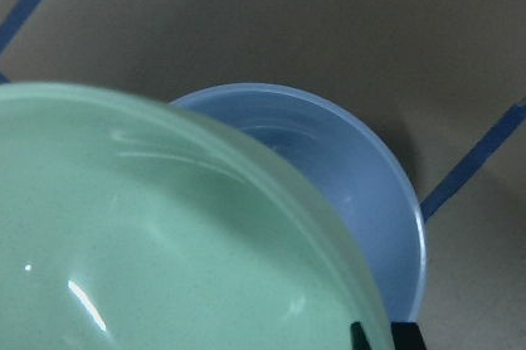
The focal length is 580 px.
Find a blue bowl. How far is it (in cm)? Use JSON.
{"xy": [369, 212], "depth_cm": 28.8}
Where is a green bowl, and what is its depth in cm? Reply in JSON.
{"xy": [125, 275], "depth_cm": 18.8}
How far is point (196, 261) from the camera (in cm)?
18.5
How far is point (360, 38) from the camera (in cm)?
30.7
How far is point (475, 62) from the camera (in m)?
0.305
